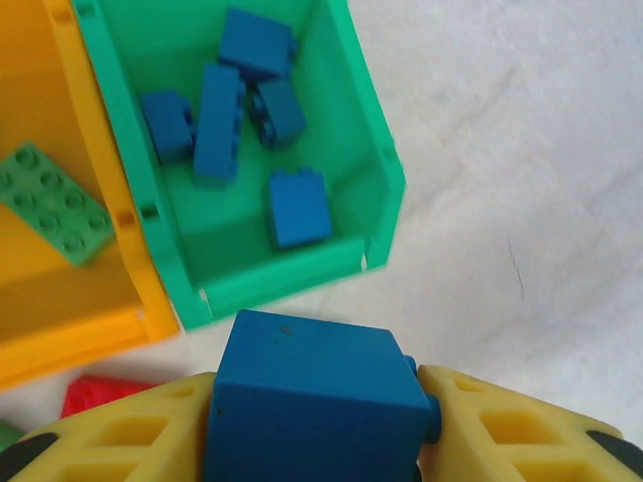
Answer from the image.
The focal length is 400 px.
the green bin at <381, 181> distance to camera (cm): 19.5
the surface at <16, 298> distance to camera (cm): 21.2
the surface at <464, 54> distance to camera (cm): 30.0
the surface at <349, 466> distance to camera (cm): 7.4
